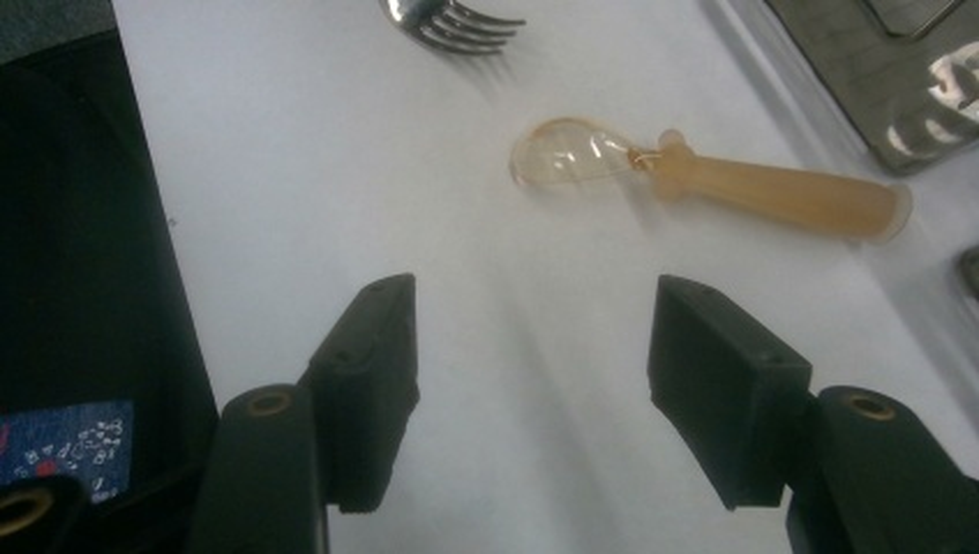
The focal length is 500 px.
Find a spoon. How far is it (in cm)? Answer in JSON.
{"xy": [569, 153], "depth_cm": 18.1}
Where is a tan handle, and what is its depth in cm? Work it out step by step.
Pixel: (843, 206)
Edge pixels: (636, 157), (903, 221)
Span in pixels = √((903 - 636)² + (221 - 157)²) = 275 px
Physical span ≈ 8.6 cm
Distance = focal length · physical span / span in pixels = 500 · 8.6 / 275 = 15.6 cm
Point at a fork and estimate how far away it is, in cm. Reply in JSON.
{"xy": [446, 26], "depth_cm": 19.5}
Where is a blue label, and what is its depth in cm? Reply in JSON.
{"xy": [65, 442], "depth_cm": 17.3}
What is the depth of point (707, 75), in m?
0.189
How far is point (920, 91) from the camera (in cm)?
15.3
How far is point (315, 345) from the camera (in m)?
0.166
